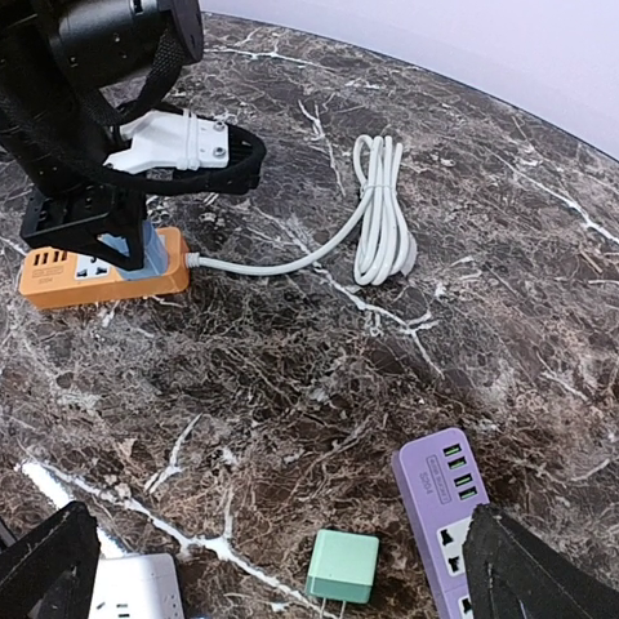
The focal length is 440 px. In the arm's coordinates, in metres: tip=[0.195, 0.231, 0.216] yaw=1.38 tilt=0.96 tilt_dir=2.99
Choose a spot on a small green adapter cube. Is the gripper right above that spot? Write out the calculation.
Small green adapter cube: pixel (343, 557)
Spot straight below the gripper: (301, 538)
Gap right in the picture ≈ 0.027 m
Gap up in the picture ≈ -0.013 m
Picture right, in the arm's axes = (cos(yaw), sin(yaw)) = (cos(1.38), sin(1.38)) = (0.190, 0.982)
Picture up, in the arm's axes = (-sin(yaw), cos(yaw)) = (-0.982, 0.190)
Move = gap right × picture right + gap up × picture up = 0.027 × (0.190, 0.982) + (-0.013) × (-0.982, 0.190) = (0.018, 0.024) m
Goal = tip + move = (0.195, 0.231) + (0.018, 0.024) = (0.213, 0.255) m
Length of the move = √(0.018² + 0.024²) = 0.030 m
Lined up (within 0.02 m)? 0.030 ≥ 0.02, so no
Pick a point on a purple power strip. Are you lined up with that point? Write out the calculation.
Purple power strip: pixel (436, 467)
Spot straight below the gripper: (301, 538)
Gap right in the picture ≈ 0.089 m
Gap up in the picture ≈ 0.042 m
Picture right, in the arm's axes = (cos(yaw), sin(yaw)) = (cos(1.38), sin(1.38)) = (0.190, 0.982)
Picture up, in the arm's axes = (-sin(yaw), cos(yaw)) = (-0.982, 0.190)
Move = gap right × picture right + gap up × picture up = 0.089 × (0.190, 0.982) + 0.042 × (-0.982, 0.190) = (-0.024, 0.095) m
Goal = tip + move = (0.195, 0.231) + (-0.024, 0.095) = (0.171, 0.326) m
Length of the move = √((-0.024)² + 0.095²) = 0.098 m
Lined up (within 0.02 m)? 0.098 ≥ 0.02, so no
